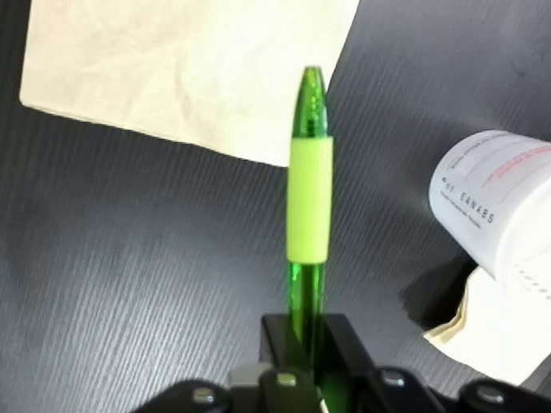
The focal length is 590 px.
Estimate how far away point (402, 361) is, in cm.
44.5
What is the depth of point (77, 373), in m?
0.42
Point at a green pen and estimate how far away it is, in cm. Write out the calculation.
Position in the image: (310, 164)
Edges: (286, 213), (330, 214)
Apparent span = √((330 - 286)² + (214 - 213)²) = 44 px
Real span ≈ 1.2 cm
Depth = focal length × real span / apparent span = 590 × 1.2 / 44 = 16.1 cm
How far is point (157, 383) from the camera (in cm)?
43.3
